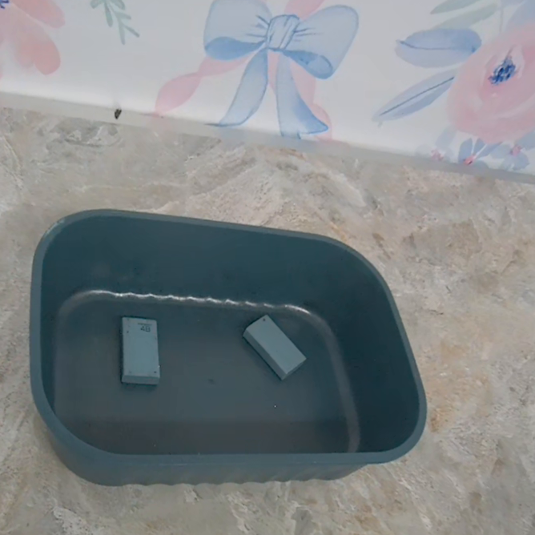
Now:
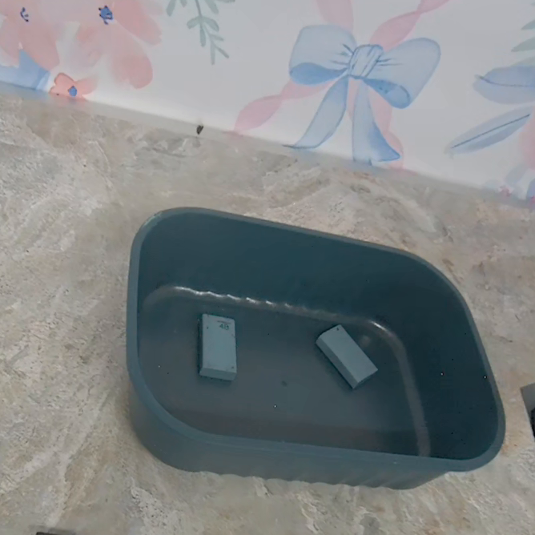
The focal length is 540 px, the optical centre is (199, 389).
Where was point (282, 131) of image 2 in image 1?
[204, 109]
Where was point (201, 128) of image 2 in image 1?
[119, 112]
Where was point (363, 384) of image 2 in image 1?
[292, 375]
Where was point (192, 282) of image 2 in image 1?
[110, 284]
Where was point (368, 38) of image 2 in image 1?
[282, 8]
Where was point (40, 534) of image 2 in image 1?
out of view
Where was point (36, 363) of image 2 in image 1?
out of view
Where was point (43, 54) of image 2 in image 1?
out of view
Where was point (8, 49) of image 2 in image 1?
out of view
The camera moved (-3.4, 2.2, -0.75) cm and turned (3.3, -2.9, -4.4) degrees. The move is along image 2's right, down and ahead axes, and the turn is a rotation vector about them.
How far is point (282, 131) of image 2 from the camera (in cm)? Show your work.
Match in image 1: (204, 109)
Lens distortion: small, but non-square pixels can throw off triangulation
Depth by eye ≈ 55.4 cm
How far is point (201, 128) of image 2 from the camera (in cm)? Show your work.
Match in image 1: (119, 112)
Lens distortion: small, but non-square pixels can throw off triangulation
Depth by eye ≈ 53.8 cm
